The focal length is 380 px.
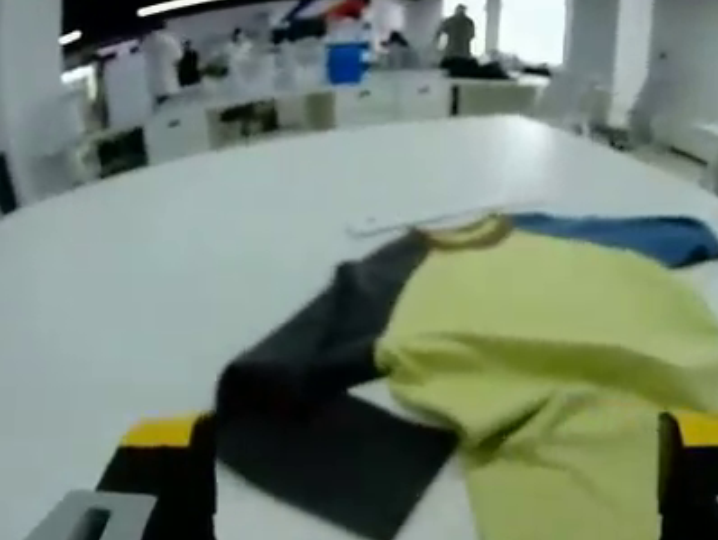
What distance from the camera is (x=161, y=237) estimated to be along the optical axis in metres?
0.522

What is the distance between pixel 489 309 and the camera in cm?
32.7

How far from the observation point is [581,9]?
3069 mm

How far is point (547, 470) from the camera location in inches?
7.57

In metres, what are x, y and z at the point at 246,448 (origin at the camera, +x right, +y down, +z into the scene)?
(-0.077, 0.114, 0.223)

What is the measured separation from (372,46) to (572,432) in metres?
6.093

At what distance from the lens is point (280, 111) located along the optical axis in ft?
14.340

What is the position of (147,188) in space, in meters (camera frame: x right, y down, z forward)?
(-0.471, -0.167, 0.735)

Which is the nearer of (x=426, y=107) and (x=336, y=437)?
(x=336, y=437)

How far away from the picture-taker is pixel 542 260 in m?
0.386

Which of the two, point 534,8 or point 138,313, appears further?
point 534,8

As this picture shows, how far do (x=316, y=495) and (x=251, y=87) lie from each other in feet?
7.502

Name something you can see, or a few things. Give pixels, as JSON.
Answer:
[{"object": "pale worktop", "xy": [58, 302]}]

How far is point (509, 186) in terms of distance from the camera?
587 millimetres

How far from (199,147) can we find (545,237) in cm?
210.5

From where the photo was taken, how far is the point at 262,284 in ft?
1.316

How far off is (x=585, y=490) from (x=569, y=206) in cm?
44.8

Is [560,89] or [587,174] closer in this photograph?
[587,174]
